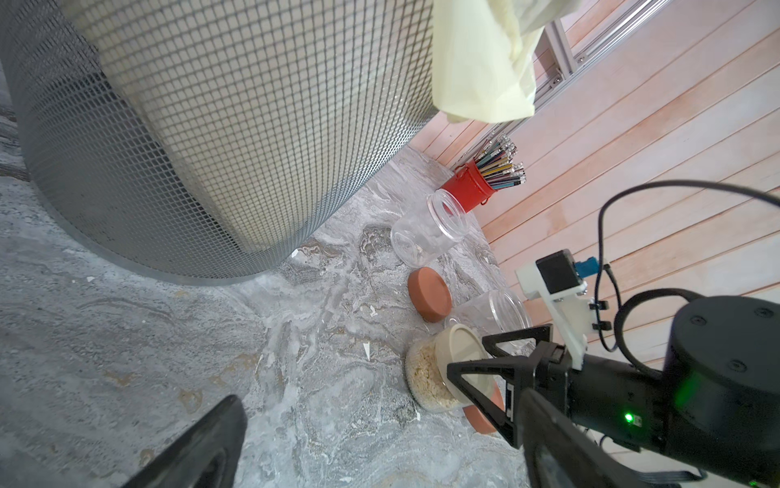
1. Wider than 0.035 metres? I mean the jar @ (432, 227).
Yes.
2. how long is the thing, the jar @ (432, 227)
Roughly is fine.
0.12 metres.
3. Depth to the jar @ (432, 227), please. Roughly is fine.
0.38 metres.
